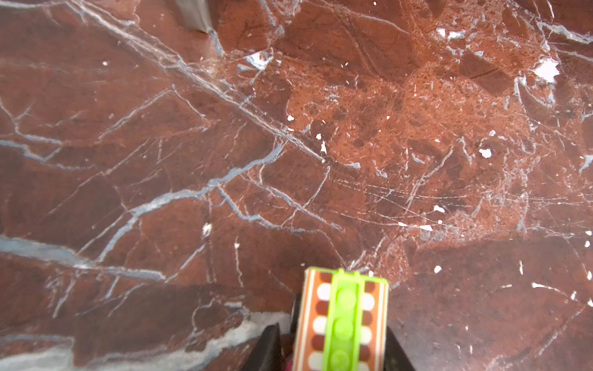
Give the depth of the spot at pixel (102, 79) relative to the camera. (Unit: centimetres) about 13.1 cm
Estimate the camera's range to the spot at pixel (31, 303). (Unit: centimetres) about 10.6 cm
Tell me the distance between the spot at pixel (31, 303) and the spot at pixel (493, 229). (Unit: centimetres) about 18.5 cm
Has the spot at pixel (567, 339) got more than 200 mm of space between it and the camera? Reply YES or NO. NO
